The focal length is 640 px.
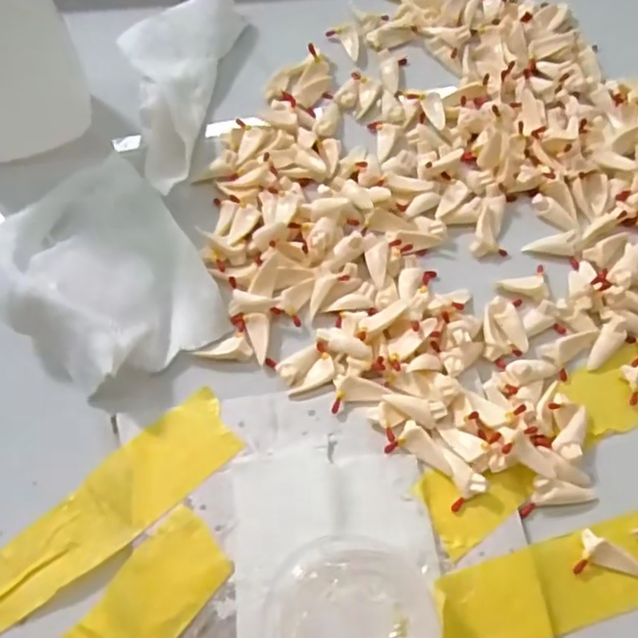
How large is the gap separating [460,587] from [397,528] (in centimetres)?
1.9

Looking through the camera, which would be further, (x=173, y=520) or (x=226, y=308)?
(x=226, y=308)

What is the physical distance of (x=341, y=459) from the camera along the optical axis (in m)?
0.16

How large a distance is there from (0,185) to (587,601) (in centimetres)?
19.9

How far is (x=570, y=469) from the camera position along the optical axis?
0.523 ft

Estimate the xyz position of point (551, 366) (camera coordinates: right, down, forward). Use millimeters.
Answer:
(62, 13, 172)

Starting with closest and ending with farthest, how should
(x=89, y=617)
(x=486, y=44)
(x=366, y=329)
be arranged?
(x=89, y=617), (x=366, y=329), (x=486, y=44)

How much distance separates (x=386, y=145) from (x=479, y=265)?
0.160 feet

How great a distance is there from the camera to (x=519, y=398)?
0.545ft

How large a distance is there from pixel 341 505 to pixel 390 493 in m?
0.01

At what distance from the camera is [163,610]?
0.14 meters

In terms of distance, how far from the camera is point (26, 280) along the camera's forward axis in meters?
0.16

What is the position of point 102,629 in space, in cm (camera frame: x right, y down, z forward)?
(-4.9, 7.0, 14.2)

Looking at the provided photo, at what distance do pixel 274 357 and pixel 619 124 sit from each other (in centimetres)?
13.4

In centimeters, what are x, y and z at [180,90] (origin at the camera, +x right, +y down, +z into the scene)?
(-4.3, -7.1, 20.0)

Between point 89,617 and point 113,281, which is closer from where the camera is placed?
point 89,617

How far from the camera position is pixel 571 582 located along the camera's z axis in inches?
5.94

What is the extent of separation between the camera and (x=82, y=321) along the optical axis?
0.517 feet

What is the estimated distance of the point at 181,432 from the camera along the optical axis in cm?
16.1

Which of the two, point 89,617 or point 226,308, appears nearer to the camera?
point 89,617

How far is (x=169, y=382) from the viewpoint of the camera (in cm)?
17.0

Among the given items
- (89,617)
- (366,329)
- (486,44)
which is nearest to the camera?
(89,617)

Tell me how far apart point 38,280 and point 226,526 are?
0.253 ft
